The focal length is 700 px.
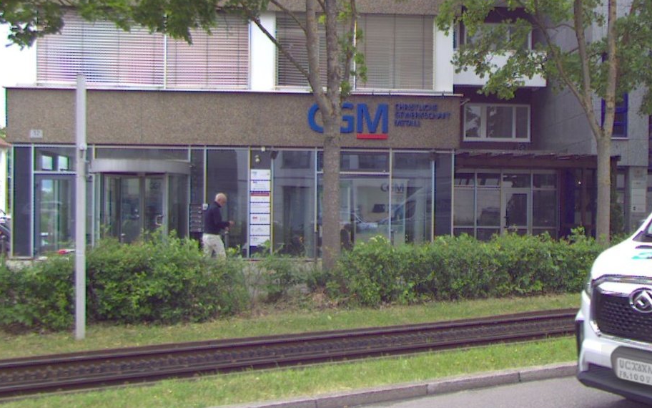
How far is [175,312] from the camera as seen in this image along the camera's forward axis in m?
9.72

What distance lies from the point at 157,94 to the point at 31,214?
4272 millimetres

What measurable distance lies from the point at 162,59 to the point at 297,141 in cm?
396

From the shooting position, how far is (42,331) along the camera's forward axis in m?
8.73

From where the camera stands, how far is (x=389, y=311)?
34.6 feet

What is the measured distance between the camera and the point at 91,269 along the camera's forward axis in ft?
30.8

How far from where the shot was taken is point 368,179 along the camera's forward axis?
18827mm

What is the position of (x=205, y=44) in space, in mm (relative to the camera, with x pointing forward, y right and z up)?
(18183, -3043, 3901)

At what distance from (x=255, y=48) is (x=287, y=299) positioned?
9.01m

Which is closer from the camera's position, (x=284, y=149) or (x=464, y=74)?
(x=284, y=149)

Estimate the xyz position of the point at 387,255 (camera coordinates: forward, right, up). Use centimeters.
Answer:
(1140, 101, -80)

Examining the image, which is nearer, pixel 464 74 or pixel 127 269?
pixel 127 269

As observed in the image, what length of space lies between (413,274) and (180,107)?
8893 mm

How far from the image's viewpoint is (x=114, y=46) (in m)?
18.2

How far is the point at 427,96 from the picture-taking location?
59.1ft

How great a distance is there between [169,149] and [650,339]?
14794mm

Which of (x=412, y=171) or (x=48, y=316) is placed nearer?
(x=48, y=316)

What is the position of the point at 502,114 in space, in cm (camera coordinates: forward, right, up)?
(3311, 846, 407)

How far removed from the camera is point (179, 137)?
716 inches

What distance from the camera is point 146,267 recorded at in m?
9.61

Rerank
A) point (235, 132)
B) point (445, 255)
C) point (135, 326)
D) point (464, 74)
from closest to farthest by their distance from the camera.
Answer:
point (135, 326), point (445, 255), point (235, 132), point (464, 74)

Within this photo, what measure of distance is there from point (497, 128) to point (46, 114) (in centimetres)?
2144

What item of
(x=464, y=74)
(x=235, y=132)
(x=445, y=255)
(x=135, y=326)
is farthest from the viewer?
(x=464, y=74)
